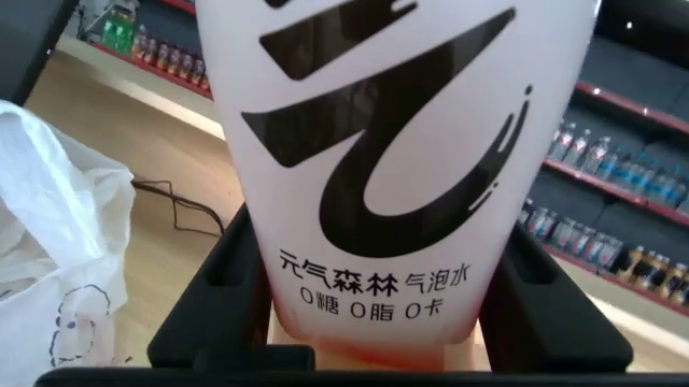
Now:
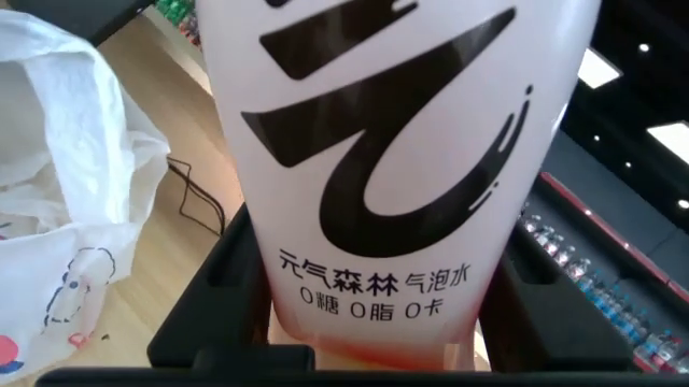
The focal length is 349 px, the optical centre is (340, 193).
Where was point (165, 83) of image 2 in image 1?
[121, 112]
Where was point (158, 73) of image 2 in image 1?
[112, 105]
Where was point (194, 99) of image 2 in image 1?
[152, 118]
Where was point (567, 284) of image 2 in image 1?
on the gripper
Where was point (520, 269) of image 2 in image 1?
on the gripper
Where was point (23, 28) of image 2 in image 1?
out of view
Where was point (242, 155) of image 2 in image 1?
on the gripper
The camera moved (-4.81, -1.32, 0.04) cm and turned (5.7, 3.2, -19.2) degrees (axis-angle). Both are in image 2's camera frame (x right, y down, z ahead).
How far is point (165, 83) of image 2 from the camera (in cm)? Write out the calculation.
Match in image 1: (121, 112)
Lens distortion: small
Without the rotation = (121, 112) rotated by (-5.7, -3.2, 19.2) degrees = (134, 75)
Parallax in x = 134 - 165 = -31 px
Pixels from centre = 134 - 340 = -206 px
Depth = (focal length × move right - pixels from centre × move ahead) / parallax = (349 × (-4.81) - (-206) × 0.04) / (-31) = (-1678.69 - (-8.24)) / (-31) = -1670.45 / (-31) = 53.9 cm
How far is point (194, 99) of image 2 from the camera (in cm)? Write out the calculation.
Match in image 1: (152, 118)
Lens distortion: small
Without the rotation = (152, 118) rotated by (-5.7, -3.2, 19.2) degrees = (162, 91)
Parallax in x = 162 - 194 = -32 px
Pixels from centre = 162 - 340 = -178 px
Depth = (focal length × move right - pixels from centre × move ahead) / parallax = (349 × (-4.81) - (-178) × 0.04) / (-32) = (-1678.69 - (-7.12)) / (-32) = -1671.57 / (-32) = 52.2 cm
